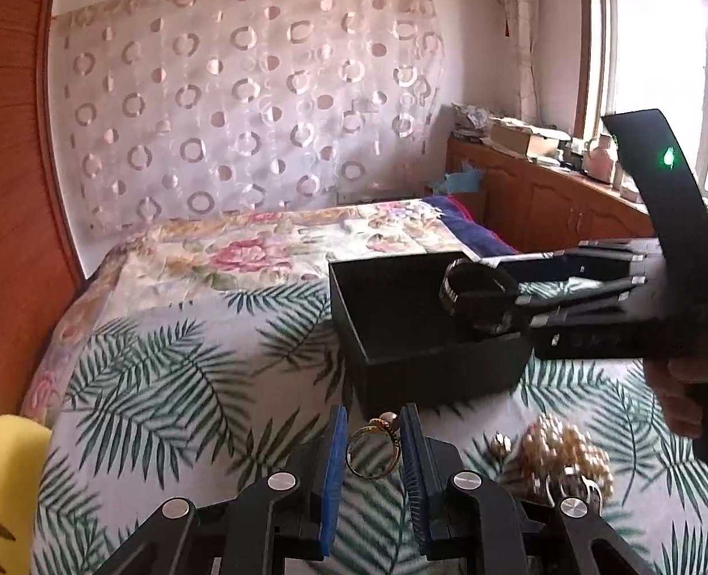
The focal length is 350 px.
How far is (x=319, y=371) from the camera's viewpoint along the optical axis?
0.27 metres

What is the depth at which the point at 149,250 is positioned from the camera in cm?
109.3

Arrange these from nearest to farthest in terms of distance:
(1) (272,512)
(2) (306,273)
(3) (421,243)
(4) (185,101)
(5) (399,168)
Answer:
(1) (272,512), (2) (306,273), (3) (421,243), (4) (185,101), (5) (399,168)

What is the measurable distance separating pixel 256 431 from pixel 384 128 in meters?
2.10

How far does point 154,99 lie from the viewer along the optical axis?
4.946ft

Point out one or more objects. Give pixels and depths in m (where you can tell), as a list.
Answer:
- gold ring (371, 450)
- black open box (421, 362): 0.202 m
- bracelet (452, 290)
- wooden cabinet (557, 208): 1.413 m

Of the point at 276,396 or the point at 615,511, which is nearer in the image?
the point at 615,511

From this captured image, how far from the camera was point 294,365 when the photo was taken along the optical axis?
0.27 m

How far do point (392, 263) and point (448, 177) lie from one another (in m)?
1.70

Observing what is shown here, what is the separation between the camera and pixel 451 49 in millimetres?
1823

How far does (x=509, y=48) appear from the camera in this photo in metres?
1.71

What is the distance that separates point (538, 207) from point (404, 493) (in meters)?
1.70

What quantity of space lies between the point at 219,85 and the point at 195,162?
18.38 inches

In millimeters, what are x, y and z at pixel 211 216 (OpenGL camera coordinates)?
(-860, 440, -1966)

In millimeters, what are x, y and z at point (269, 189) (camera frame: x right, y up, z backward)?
(-509, 597, -2009)

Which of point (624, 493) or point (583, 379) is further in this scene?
point (583, 379)

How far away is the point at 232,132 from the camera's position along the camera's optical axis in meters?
1.77

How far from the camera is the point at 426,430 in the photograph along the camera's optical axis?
217 millimetres
